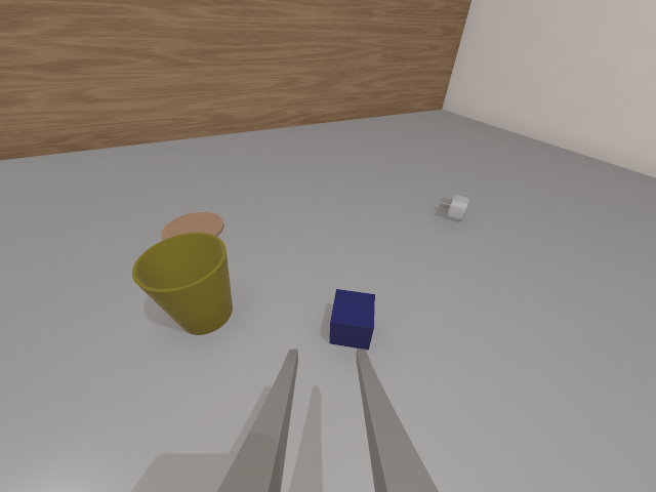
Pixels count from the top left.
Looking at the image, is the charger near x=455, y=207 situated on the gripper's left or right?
Right.
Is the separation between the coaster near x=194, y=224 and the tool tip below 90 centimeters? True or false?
True.
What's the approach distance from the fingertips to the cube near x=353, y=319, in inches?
3.6 inches.
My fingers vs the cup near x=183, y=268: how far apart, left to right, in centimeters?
Left 15.9 centimeters.
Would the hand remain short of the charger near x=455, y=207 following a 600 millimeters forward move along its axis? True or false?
False.
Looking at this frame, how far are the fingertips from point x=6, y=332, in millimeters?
368 millimeters.
